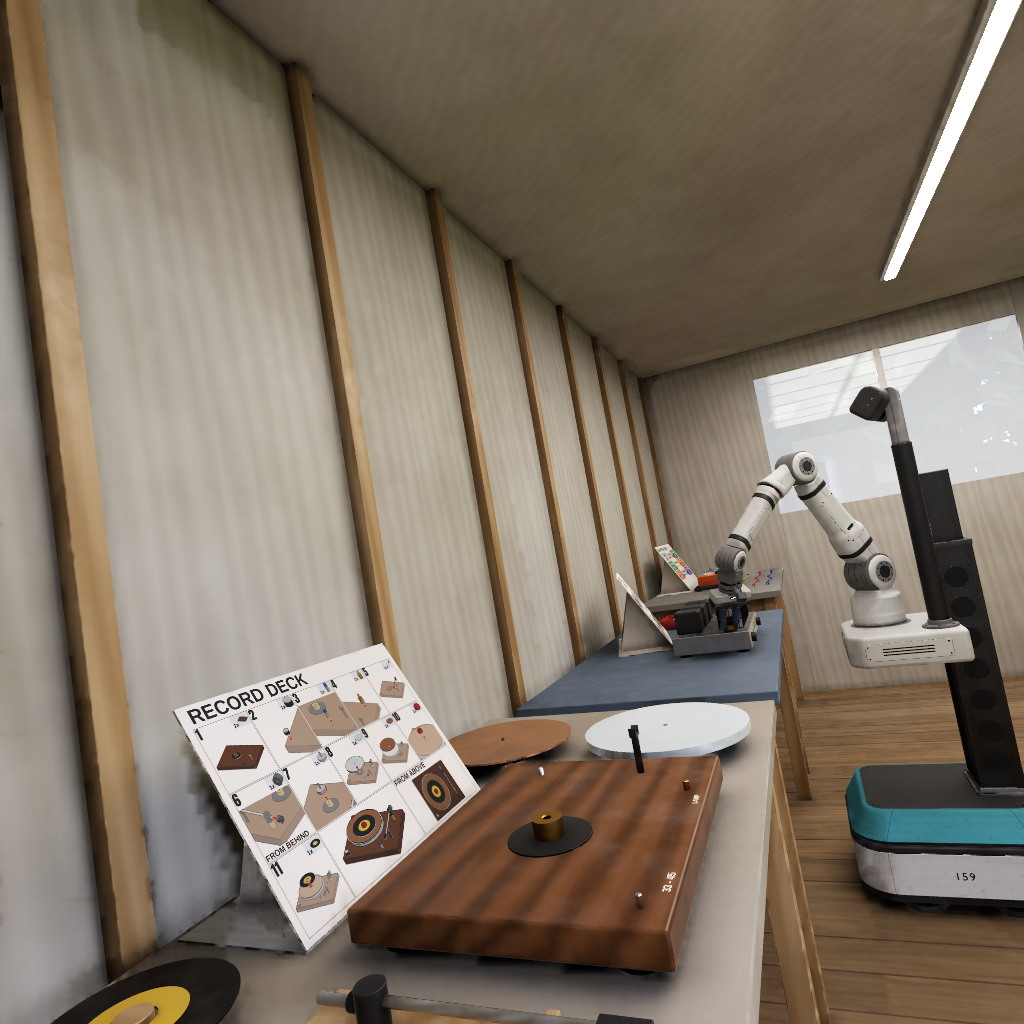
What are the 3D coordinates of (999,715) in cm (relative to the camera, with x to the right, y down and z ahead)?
(136.9, 57.1, 181.7)

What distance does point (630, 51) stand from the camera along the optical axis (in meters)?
1.484

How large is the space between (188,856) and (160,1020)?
12.09 inches

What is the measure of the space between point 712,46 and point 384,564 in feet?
4.632

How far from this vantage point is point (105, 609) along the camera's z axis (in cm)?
77.1

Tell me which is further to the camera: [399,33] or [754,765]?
[399,33]

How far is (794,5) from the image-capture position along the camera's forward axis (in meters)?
1.431

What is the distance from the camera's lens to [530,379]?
2370 mm

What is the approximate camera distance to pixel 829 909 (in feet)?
6.122

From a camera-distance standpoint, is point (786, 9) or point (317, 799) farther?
point (786, 9)

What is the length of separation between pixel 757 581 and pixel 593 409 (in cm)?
124.7

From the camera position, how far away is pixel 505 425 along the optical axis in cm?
212.2

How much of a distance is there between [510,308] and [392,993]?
2151 mm

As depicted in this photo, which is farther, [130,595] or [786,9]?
[786,9]

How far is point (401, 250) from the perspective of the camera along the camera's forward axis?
1.688 metres

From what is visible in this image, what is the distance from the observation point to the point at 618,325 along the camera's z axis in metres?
3.351

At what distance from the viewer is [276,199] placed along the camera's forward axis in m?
1.257

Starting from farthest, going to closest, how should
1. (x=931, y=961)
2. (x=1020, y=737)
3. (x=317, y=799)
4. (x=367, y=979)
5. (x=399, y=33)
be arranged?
(x=1020, y=737)
(x=931, y=961)
(x=399, y=33)
(x=317, y=799)
(x=367, y=979)

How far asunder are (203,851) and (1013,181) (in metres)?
3.318

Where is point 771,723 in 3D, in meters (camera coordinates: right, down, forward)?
(0.470, 0.383, 1.172)

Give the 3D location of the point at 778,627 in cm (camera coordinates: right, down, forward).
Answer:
(93.2, 40.4, 226.4)

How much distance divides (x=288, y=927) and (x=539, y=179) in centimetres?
191.6

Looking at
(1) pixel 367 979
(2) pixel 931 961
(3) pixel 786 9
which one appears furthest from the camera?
(2) pixel 931 961
